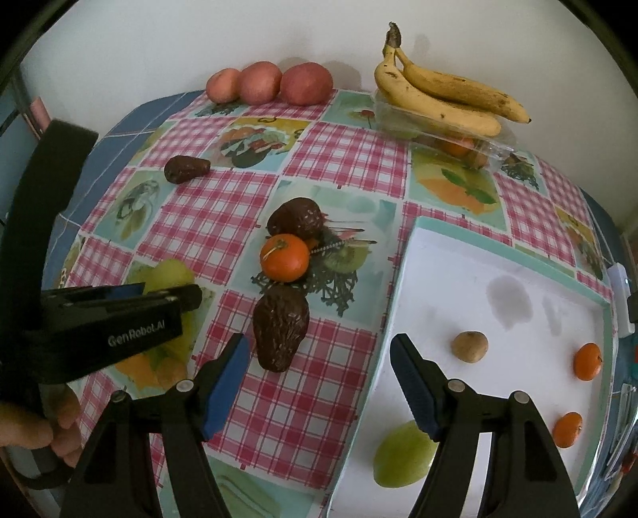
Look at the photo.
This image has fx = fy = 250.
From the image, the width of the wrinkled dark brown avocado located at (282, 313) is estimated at 3.4 cm.
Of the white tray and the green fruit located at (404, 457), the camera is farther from the white tray.
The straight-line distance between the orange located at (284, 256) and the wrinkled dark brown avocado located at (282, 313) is 4.1 cm.
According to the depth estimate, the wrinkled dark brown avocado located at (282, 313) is 14.6 cm from the camera.
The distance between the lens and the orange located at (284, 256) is 16.5 cm.
